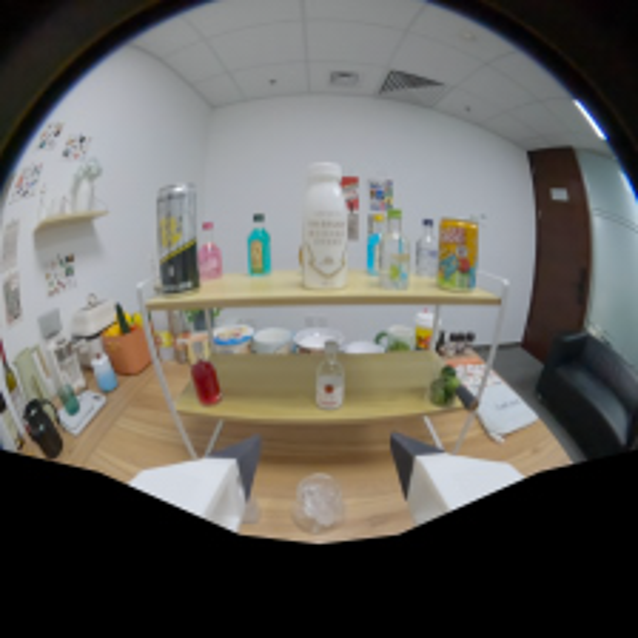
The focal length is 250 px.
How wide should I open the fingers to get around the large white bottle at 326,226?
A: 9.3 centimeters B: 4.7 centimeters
B

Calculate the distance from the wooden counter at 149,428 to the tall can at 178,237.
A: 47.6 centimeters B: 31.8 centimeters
A

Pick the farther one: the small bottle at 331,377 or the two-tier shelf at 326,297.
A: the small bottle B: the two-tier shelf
A

